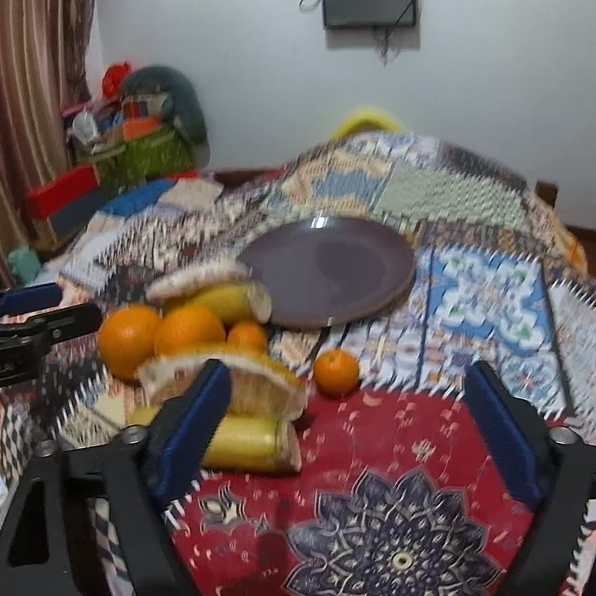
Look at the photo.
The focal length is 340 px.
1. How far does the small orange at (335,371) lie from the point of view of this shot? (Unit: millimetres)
229 mm.
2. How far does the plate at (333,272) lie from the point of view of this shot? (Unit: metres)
0.356 m.
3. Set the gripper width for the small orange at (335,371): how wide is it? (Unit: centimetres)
3.4 cm.
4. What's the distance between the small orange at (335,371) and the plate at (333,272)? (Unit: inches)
5.7 in.
